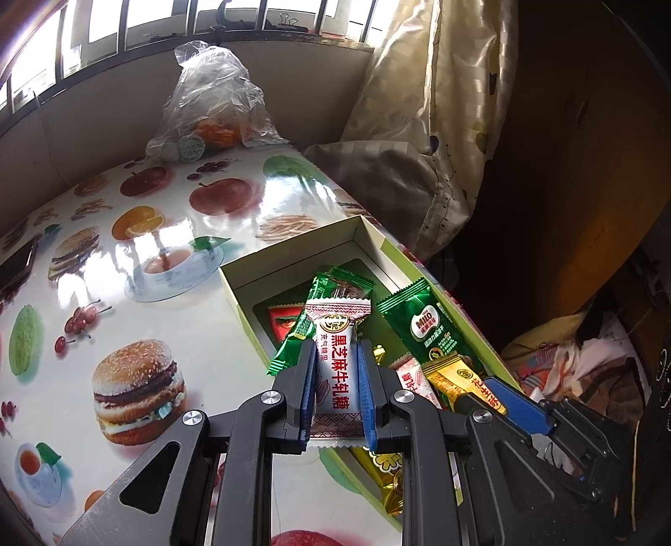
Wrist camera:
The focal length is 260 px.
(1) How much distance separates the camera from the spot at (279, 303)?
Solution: 21.2 cm
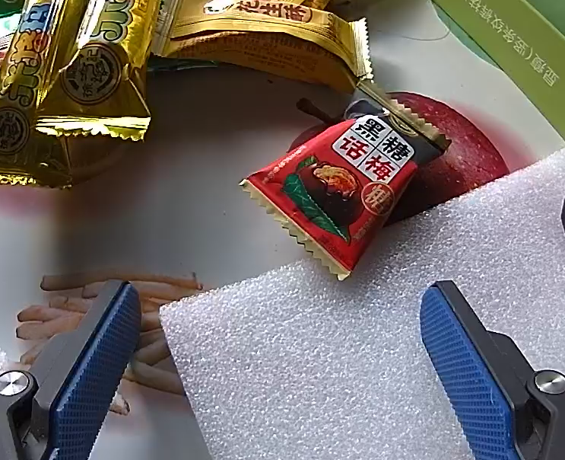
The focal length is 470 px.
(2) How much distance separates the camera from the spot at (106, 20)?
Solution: 12.5 cm
